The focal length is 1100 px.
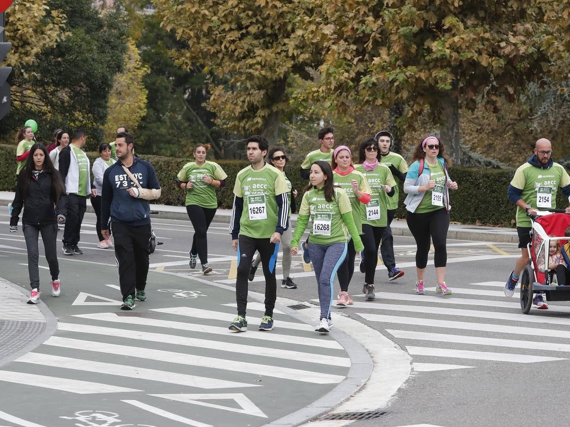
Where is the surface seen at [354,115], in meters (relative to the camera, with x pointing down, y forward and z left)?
(-4.26, 47.72, -3.05)

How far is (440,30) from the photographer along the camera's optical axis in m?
25.7

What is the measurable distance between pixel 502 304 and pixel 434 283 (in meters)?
1.92

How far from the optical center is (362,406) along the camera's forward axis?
24.7 feet

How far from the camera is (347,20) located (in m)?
26.7

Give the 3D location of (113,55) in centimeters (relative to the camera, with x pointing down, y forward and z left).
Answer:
(-708, 4894, 768)

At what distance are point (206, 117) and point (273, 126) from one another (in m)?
40.0

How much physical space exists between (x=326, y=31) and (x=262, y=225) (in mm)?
17121

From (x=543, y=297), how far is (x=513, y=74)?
51.1 feet

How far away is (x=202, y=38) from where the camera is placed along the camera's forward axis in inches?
1232

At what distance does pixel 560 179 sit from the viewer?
12417 millimetres

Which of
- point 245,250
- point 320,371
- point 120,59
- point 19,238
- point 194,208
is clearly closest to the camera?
point 320,371

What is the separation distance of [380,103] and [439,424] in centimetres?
1960

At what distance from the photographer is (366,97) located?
85.7 ft

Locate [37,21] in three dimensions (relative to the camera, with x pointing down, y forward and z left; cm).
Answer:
(-622, 3541, 801)

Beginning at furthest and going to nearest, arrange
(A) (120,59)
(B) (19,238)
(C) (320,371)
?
(A) (120,59) > (B) (19,238) > (C) (320,371)

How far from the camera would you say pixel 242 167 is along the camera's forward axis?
29.5 m

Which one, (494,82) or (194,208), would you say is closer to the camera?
(194,208)

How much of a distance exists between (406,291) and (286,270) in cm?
153

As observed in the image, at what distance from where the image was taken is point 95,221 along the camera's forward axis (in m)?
24.7

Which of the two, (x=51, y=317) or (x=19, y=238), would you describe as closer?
(x=51, y=317)

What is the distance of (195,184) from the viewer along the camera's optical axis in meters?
14.9

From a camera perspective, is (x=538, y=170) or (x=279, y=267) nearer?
(x=538, y=170)
